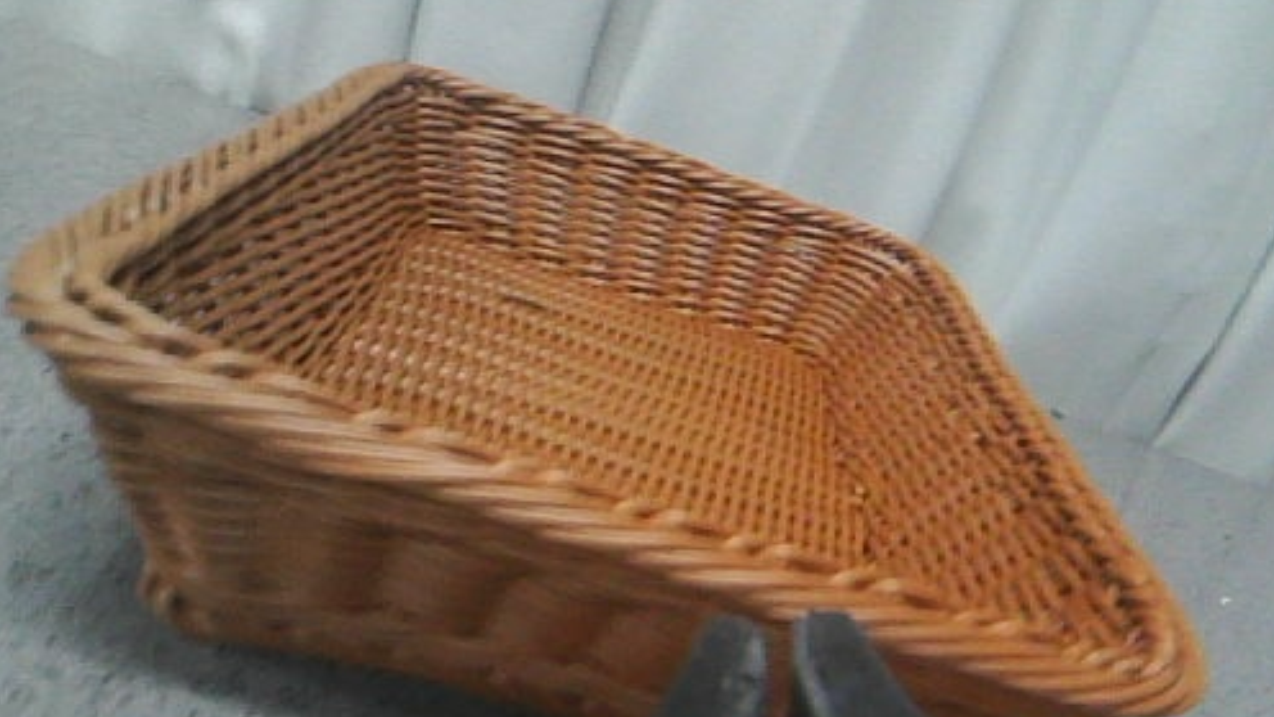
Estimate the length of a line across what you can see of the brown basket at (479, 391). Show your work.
True span: about 23.8 cm
Edge pixels: (13, 284), (1123, 534)
Apparent span = sqrt((1123 - 13)^2 + (534 - 284)^2) = 1138 px
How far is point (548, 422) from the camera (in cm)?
37.1
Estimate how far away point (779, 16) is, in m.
0.59
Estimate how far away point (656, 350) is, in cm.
46.1
